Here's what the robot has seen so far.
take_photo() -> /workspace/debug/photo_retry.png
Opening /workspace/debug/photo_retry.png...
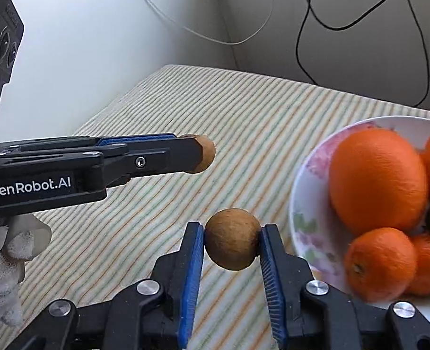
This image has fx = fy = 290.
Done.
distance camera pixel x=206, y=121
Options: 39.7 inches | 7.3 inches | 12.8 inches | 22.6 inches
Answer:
12.8 inches
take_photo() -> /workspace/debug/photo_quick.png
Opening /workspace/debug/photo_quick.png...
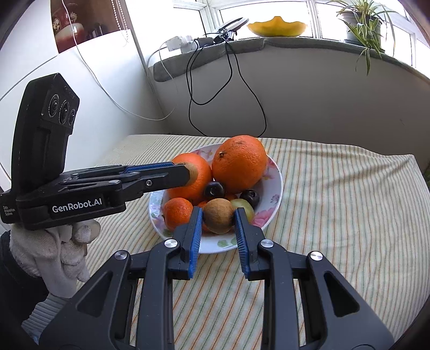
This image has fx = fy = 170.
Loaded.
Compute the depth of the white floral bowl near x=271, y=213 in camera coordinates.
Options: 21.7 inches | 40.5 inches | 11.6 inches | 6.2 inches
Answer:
6.2 inches
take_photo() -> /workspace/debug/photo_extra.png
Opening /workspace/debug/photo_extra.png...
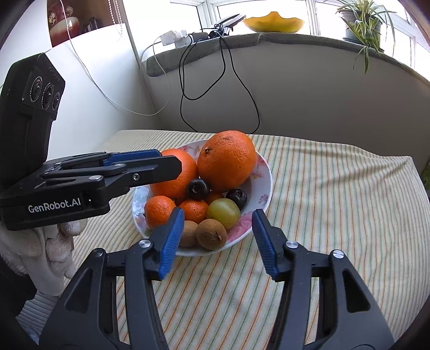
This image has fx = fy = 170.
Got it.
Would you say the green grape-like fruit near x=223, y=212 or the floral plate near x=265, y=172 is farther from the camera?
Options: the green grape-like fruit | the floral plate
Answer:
the floral plate
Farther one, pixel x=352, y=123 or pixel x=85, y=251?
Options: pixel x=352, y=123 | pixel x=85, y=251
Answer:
pixel x=352, y=123
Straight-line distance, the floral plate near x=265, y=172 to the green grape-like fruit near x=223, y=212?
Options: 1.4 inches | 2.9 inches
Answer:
2.9 inches
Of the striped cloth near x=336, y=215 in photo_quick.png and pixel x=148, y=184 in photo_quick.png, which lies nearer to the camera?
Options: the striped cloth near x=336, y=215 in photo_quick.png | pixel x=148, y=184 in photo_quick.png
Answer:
pixel x=148, y=184 in photo_quick.png
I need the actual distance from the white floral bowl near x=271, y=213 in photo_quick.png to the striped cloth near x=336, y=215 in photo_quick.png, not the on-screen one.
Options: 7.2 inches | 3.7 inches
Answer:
3.7 inches
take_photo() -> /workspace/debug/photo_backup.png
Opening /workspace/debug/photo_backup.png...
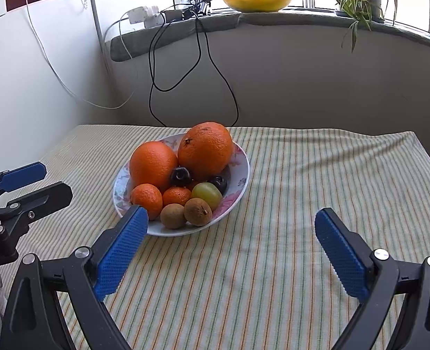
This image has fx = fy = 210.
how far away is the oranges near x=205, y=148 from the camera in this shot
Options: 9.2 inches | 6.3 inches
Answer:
9.2 inches
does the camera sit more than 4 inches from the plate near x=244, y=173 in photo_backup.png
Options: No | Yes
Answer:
Yes
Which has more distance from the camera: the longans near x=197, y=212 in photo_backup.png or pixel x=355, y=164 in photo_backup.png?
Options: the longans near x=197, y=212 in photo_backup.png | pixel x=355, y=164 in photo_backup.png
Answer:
pixel x=355, y=164 in photo_backup.png
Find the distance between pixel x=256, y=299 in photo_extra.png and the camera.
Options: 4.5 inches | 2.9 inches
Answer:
4.5 inches
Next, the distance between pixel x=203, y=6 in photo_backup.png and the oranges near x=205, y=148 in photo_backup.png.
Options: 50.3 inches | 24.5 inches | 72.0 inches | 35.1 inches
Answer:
24.5 inches
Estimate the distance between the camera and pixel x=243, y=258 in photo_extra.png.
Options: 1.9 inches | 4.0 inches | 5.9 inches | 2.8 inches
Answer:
5.9 inches
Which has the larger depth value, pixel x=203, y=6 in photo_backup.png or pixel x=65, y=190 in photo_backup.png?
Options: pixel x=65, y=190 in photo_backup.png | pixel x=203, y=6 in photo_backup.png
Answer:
pixel x=203, y=6 in photo_backup.png
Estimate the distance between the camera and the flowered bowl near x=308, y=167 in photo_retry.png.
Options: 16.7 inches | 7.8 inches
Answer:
7.8 inches
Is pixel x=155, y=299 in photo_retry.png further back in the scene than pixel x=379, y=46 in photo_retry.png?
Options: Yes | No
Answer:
No
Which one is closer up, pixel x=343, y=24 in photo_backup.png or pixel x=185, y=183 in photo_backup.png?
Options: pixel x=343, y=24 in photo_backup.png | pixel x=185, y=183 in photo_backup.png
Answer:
pixel x=185, y=183 in photo_backup.png
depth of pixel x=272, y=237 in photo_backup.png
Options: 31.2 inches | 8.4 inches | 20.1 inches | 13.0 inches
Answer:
8.4 inches
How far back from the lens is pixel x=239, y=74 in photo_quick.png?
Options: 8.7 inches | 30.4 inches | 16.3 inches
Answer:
16.3 inches
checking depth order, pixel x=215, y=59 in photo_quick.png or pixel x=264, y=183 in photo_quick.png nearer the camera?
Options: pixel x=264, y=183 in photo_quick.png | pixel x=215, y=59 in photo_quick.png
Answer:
pixel x=264, y=183 in photo_quick.png
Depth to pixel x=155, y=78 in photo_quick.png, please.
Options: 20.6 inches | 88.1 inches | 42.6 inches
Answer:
20.6 inches
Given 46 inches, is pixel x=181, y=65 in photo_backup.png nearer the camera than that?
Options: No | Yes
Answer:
Yes
